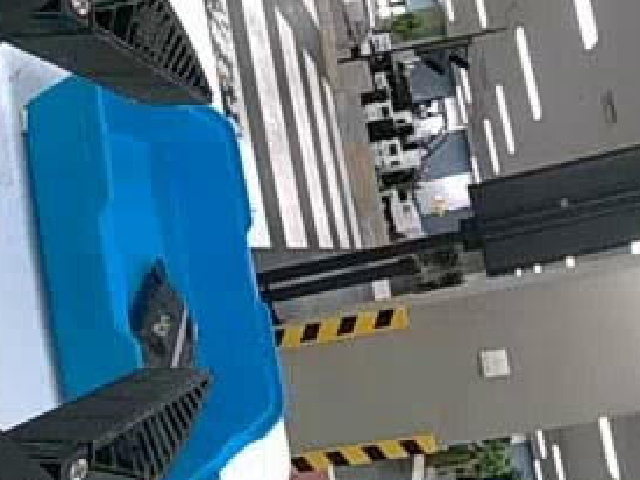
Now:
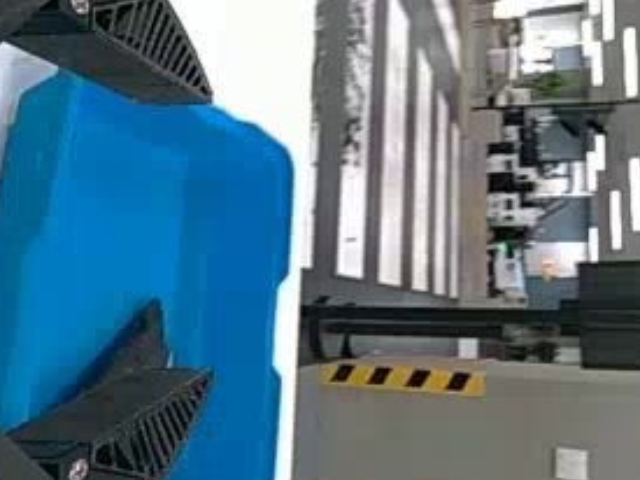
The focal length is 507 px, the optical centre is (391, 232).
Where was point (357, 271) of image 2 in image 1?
[265, 240]
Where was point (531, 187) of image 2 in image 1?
[410, 129]
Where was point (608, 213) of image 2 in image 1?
[485, 141]
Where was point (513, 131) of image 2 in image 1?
[382, 78]
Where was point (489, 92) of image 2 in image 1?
[352, 42]
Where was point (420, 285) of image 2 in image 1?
[326, 243]
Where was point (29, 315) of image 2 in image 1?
[111, 265]
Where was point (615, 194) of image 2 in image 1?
[487, 122]
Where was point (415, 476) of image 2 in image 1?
[364, 412]
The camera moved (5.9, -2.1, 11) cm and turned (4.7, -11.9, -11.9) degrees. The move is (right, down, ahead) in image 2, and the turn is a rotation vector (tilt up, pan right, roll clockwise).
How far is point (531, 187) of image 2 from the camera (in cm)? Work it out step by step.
Match in image 1: (410, 129)
Lens distortion: small
Corrected for the turn = (410, 129) rotated by (-4.7, 11.9, 11.9) degrees = (533, 186)
Disparity in x = 533 − 531 = 2 px, too small to triangulate
Depth ≈ 868.9 cm
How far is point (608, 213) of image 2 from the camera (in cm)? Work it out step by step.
Match in image 1: (485, 141)
Lens distortion: small
Corrected for the turn = (485, 141) rotated by (-4.7, 11.9, 11.9) degrees = (612, 212)
Disparity in x = 612 − 608 = 4 px, too small to triangulate
Depth ≈ 845.8 cm
